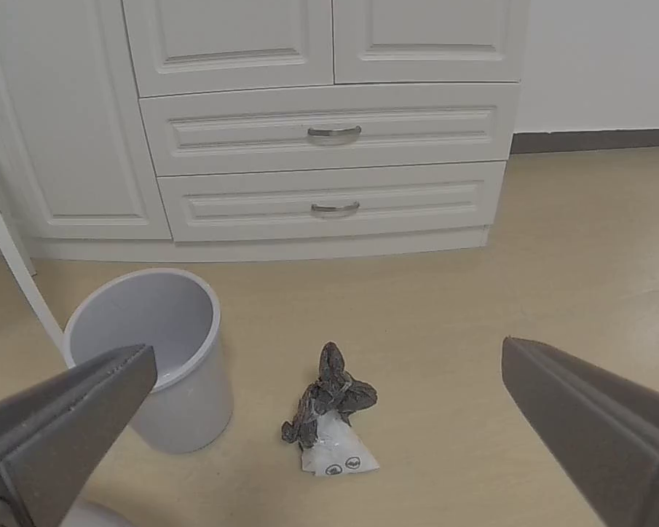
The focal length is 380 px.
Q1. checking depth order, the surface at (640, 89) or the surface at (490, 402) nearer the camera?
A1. The surface at (490, 402)

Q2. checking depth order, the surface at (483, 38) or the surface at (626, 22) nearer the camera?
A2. The surface at (483, 38)

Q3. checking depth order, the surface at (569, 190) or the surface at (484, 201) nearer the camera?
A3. The surface at (484, 201)

